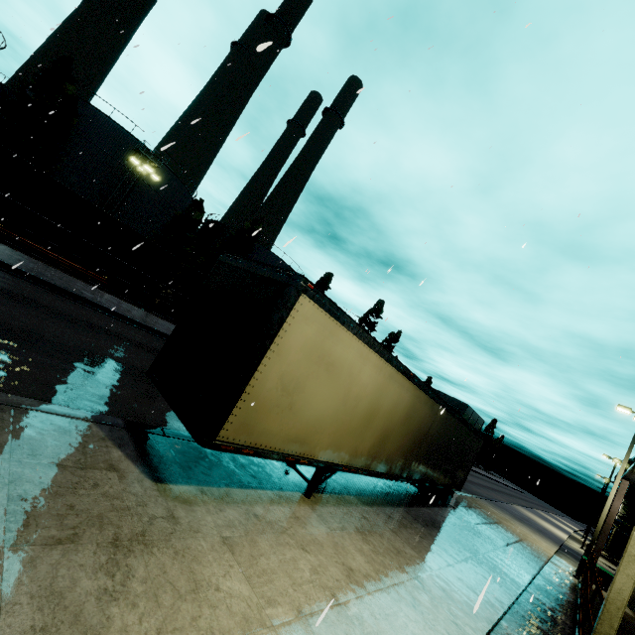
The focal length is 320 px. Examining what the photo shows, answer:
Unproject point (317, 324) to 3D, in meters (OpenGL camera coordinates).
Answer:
(0.01, -0.12, -5.33)

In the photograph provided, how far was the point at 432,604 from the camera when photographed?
18.2 feet

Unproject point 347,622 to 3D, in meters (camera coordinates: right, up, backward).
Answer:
(0.38, -3.85, -4.01)

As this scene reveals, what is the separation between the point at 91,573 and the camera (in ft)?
9.30

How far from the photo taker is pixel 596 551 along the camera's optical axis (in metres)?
14.1

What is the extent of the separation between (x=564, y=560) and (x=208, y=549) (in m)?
26.0

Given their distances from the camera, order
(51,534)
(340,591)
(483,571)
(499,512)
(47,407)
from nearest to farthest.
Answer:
(51,534) < (340,591) < (47,407) < (483,571) < (499,512)

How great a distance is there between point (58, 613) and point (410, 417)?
7.98 m

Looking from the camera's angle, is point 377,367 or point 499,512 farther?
point 499,512

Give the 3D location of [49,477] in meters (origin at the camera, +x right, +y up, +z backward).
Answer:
(-3.04, -1.82, -3.60)

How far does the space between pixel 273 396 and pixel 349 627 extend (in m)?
3.04

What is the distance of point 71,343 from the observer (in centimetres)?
882

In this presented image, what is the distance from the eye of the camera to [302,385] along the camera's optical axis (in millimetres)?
5488

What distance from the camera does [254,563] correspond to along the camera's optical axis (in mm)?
4105

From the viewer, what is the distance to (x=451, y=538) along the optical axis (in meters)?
10.1

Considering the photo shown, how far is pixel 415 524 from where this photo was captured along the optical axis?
937 cm

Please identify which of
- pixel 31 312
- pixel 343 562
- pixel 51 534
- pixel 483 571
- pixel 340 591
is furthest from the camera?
pixel 31 312

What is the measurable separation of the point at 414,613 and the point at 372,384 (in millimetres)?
3792

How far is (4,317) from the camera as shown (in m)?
8.01

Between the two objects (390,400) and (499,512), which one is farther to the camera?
(499,512)

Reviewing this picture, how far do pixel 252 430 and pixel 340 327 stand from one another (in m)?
2.27

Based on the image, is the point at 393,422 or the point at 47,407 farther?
the point at 393,422

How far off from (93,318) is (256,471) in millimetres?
10317
